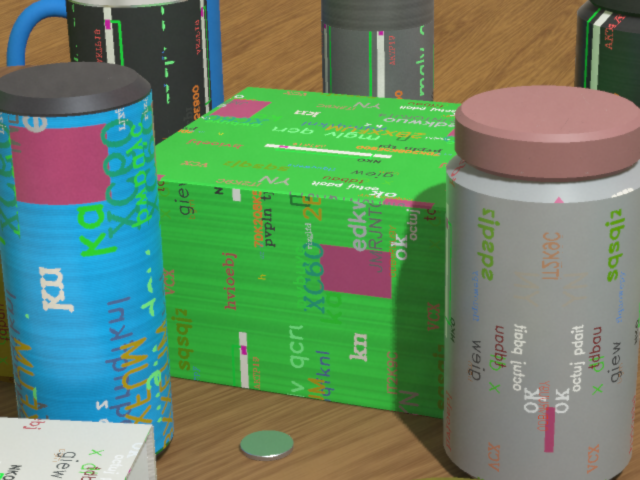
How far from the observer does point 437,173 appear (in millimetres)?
531

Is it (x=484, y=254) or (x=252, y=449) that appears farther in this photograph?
(x=252, y=449)

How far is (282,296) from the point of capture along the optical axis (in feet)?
1.742

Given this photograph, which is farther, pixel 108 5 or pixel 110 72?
pixel 108 5

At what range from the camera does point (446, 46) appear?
12.113 feet

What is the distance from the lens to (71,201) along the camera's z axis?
1.478ft

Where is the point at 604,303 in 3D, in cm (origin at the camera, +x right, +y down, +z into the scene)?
(8.8, 2.0, 44.6)

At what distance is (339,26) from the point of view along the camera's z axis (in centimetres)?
69.2

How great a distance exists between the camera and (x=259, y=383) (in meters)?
0.548

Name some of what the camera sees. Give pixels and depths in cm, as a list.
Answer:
- coin [266,445]: 50.7 cm
- box [310,247]: 52.0 cm

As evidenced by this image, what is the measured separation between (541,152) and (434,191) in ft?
0.289

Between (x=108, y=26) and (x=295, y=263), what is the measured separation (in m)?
0.190

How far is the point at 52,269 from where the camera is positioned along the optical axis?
18.08 inches

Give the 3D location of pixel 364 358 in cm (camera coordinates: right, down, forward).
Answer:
(1.6, 4.3, 52.8)

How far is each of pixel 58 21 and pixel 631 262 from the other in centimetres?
376.4

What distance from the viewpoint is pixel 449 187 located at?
456mm

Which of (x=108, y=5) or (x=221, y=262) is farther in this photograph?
(x=108, y=5)

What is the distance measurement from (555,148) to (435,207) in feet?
0.256
